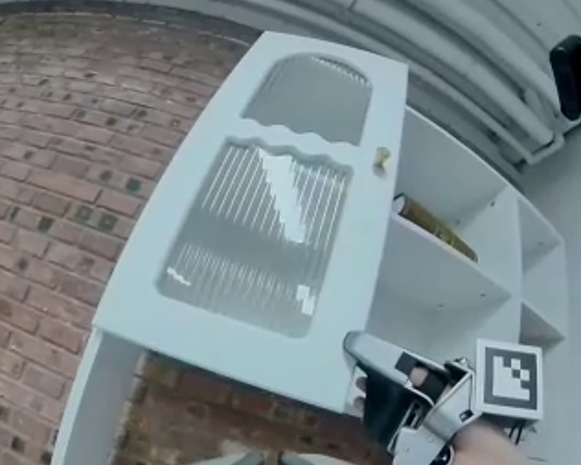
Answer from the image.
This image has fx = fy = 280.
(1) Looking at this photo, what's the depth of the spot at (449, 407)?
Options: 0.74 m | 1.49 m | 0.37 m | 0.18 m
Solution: 0.18 m
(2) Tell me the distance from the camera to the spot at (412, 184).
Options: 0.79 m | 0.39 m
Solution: 0.79 m
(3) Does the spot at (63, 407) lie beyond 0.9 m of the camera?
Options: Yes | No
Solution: No
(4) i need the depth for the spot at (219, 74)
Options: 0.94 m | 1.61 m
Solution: 0.94 m
